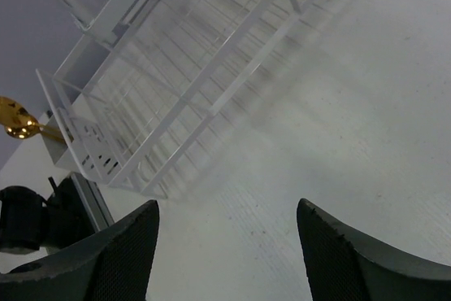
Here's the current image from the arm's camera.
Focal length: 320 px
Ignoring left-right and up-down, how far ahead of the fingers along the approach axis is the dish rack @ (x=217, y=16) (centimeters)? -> 42 centimeters
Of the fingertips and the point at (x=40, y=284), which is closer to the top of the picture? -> the fingertips
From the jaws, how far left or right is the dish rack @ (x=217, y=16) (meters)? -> left by 0.02 meters
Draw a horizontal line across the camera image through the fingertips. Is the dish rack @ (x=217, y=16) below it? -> no
